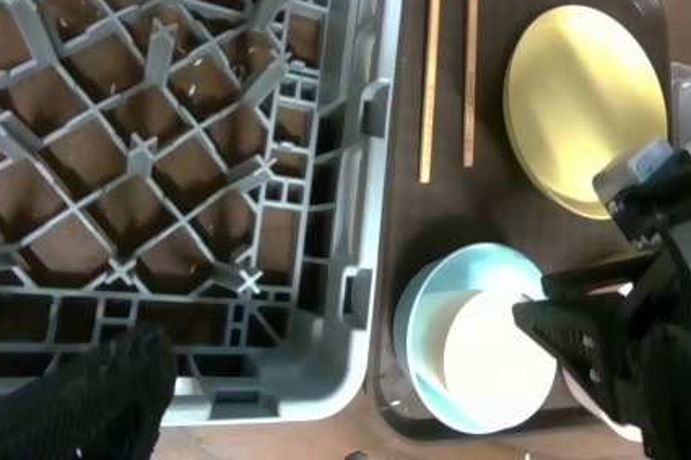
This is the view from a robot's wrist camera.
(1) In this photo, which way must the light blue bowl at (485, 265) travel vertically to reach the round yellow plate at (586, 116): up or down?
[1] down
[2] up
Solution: 2
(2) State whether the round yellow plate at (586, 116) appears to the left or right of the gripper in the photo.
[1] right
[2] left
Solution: 1
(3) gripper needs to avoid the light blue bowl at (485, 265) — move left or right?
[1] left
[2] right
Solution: 1
